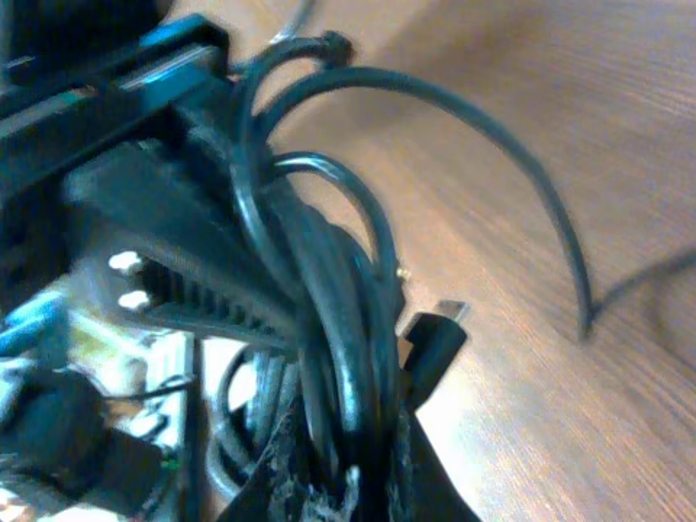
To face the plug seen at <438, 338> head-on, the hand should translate 0.8 in to the right and 0.1 in up.
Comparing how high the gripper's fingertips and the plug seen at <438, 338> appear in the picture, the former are lower.
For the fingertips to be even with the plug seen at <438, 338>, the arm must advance 1.2 in.
